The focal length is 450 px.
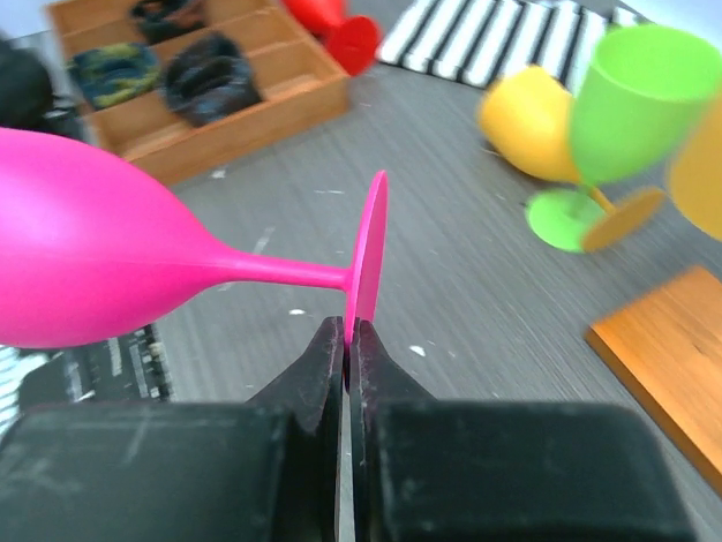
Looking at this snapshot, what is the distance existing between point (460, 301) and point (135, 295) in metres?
0.291

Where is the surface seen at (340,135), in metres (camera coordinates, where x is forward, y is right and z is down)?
(0.503, -0.022, -0.150)

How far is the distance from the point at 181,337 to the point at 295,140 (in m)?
0.248

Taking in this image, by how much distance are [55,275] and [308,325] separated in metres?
0.256

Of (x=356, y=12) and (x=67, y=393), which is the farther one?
(x=356, y=12)

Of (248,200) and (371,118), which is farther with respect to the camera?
(371,118)

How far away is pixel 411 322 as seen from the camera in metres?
0.380

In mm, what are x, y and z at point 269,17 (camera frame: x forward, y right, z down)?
(564, -115, -317)

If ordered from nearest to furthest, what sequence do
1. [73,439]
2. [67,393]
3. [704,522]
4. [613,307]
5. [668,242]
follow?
[73,439], [704,522], [67,393], [613,307], [668,242]

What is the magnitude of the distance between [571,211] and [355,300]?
1.167ft

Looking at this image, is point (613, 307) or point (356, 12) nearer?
point (613, 307)

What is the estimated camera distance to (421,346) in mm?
368

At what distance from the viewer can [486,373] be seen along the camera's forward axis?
1.164ft

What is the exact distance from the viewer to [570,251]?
0.413m

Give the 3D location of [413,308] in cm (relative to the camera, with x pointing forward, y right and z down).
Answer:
(38.7, 4.5, 3.2)

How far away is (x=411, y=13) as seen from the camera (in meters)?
0.611

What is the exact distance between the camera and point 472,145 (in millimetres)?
488

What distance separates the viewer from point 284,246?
16.73 inches

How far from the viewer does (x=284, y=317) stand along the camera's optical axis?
38.5 cm

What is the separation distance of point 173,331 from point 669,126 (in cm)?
39.5

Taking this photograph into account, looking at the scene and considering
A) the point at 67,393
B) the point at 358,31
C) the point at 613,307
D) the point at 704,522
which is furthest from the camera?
the point at 358,31

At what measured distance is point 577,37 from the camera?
1.875 ft

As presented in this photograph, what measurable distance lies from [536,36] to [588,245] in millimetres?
332
